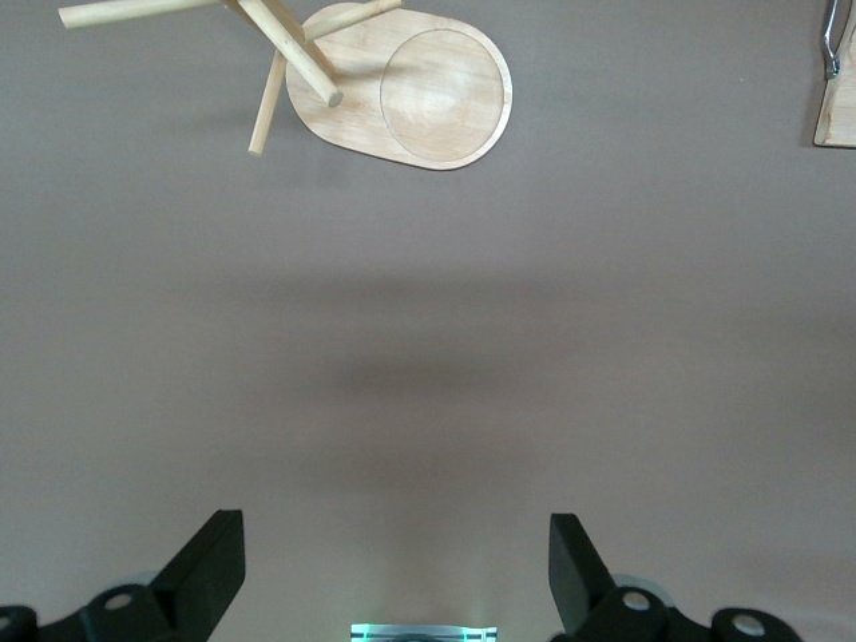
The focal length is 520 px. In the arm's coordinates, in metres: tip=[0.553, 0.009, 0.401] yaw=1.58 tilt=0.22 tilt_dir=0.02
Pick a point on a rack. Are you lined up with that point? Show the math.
Rack: pixel (388, 80)
Spot straight below the gripper: (420, 269)
Gap right in the image ~ -0.025 m
Gap up in the image ~ 0.183 m
Image right, in the arm's axes = (cos(yaw), sin(yaw)) = (cos(1.58), sin(1.58)) = (-0.009, 1.000)
Image up, in the arm's axes = (-sin(yaw), cos(yaw)) = (-1.000, -0.009)
Move = gap right * image right + gap up * image up = -0.025 * (-0.009, 1.000) + 0.183 * (-1.000, -0.009) = (-0.183, -0.027) m
Goal = tip + move = (0.553, 0.009) + (-0.183, -0.027) = (0.370, -0.018) m
Distance to move = sqrt((-0.183)**2 + (-0.027)**2) = 0.185 m
Lined up (within 0.02 m)? 0.185 >= 0.02, so no
